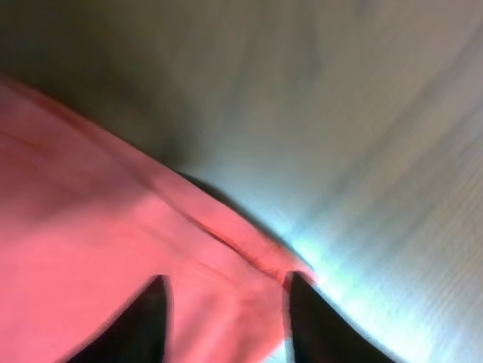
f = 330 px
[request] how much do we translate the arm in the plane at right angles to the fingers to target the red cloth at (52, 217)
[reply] Left by 6.8 cm, up by 0.4 cm.
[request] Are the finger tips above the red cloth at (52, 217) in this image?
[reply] No.
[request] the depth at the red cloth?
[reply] 12.9 cm.
